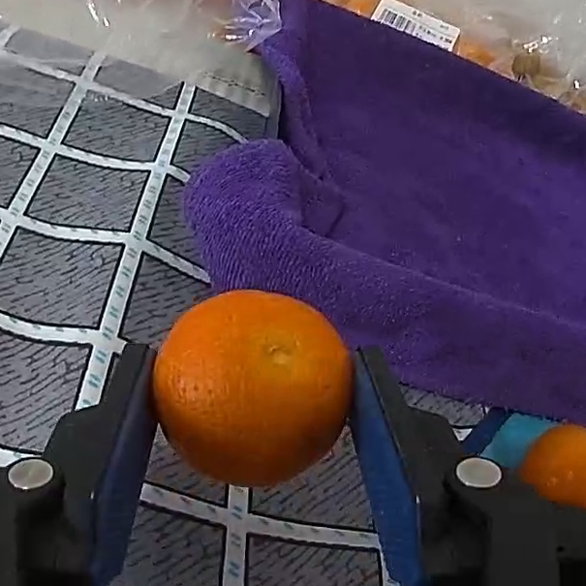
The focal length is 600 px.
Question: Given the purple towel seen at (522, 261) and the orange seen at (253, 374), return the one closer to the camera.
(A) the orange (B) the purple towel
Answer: (A)

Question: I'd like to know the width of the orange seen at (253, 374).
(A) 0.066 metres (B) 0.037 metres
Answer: (B)

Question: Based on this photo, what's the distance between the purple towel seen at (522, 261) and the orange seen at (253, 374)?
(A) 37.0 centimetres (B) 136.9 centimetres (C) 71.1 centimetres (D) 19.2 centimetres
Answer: (D)

